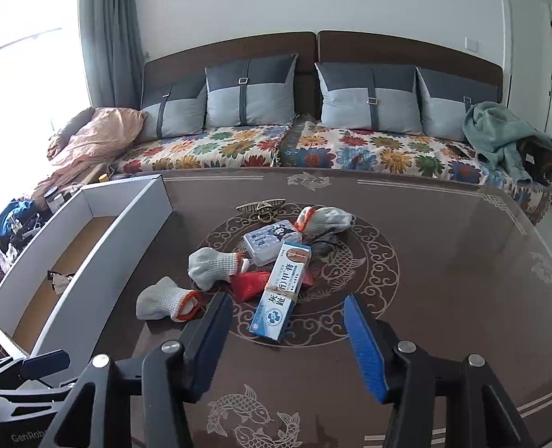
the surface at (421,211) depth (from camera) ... 51cm
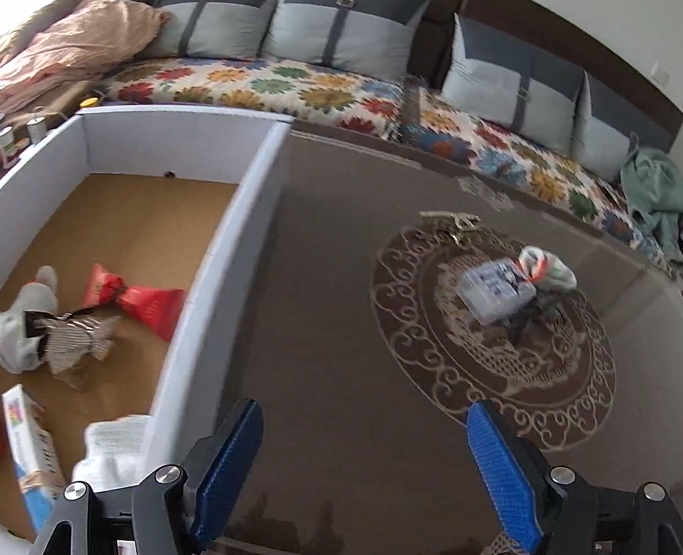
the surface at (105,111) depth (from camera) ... 35cm
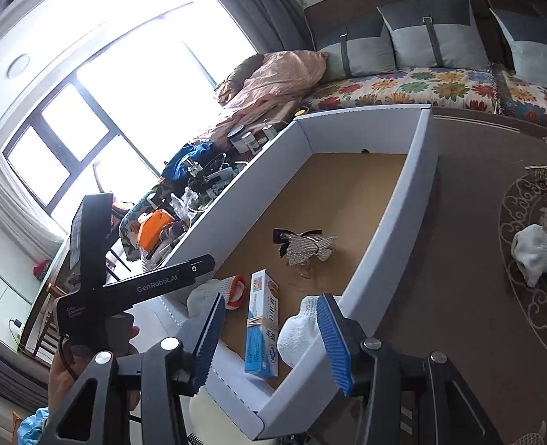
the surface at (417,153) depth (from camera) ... 24cm
